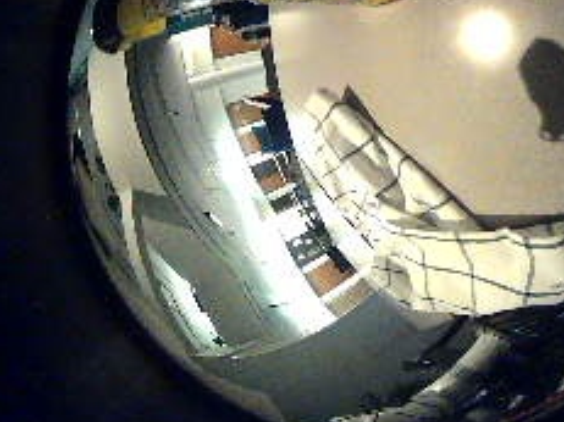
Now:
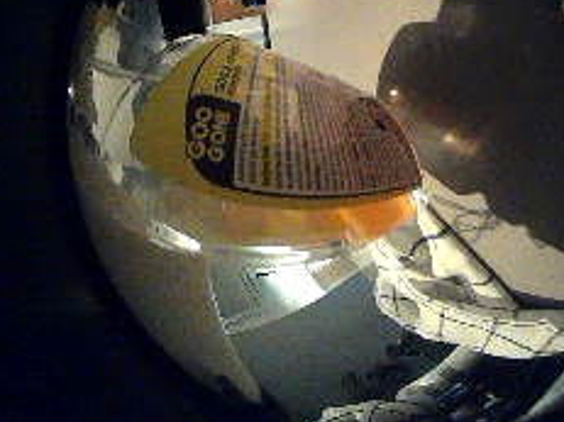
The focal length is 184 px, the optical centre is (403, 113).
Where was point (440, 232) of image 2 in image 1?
[402, 160]
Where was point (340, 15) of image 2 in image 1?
[330, 28]
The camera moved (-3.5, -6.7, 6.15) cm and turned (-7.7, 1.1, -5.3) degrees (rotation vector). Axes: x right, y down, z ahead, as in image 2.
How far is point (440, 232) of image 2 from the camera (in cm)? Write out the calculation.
In image 1: (402, 160)
Lens distortion: too large to triangulate
Estimated depth ≈ 11.9 cm
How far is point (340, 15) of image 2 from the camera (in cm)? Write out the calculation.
In image 1: (330, 28)
Lens distortion: too large to triangulate
Estimated depth ≈ 13.8 cm
